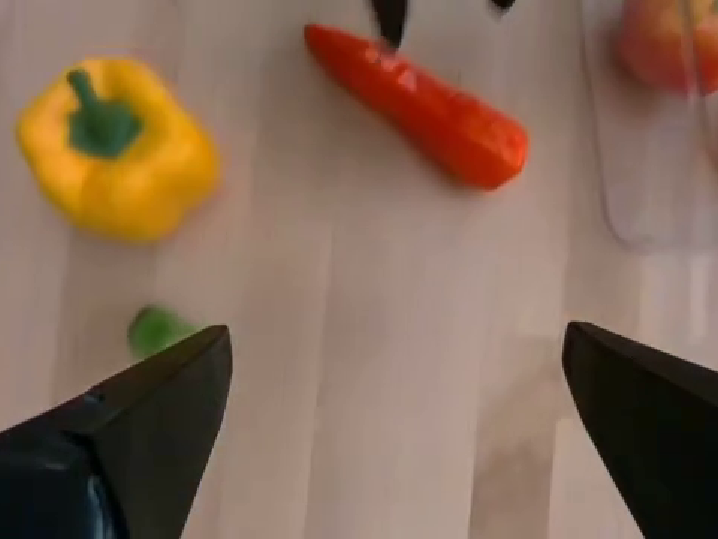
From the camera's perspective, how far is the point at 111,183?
0.608 feet

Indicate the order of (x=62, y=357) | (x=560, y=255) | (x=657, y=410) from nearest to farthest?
1. (x=657, y=410)
2. (x=62, y=357)
3. (x=560, y=255)

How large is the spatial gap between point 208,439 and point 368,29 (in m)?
0.26

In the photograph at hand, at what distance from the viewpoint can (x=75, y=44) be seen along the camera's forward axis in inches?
10.15

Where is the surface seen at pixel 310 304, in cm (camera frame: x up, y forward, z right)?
(-1.9, 27.0, -2.7)

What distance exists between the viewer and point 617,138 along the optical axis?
0.990 feet

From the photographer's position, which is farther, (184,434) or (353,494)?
(353,494)

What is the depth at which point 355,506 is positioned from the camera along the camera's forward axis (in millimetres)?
268

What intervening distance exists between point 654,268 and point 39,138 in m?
0.33

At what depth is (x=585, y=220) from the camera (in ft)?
0.97

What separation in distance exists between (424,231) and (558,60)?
0.14 m

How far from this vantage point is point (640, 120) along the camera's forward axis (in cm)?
30.5

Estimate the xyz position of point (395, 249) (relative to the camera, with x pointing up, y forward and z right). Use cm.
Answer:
(1.2, 27.8, 2.1)

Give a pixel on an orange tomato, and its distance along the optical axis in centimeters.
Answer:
(690, 36), 25.5 centimeters

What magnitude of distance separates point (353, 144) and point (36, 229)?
0.18 meters

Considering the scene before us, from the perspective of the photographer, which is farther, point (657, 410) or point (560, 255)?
point (560, 255)

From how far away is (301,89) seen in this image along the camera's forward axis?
275mm

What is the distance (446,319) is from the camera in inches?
11.05
